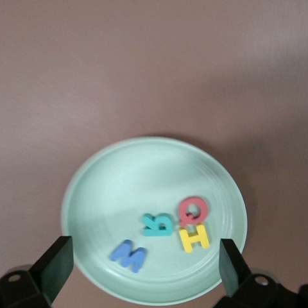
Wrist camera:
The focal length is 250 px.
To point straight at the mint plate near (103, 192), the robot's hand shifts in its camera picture up.
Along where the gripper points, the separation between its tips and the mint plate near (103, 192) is 121mm.
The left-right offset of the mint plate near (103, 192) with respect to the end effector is 58mm to the left.
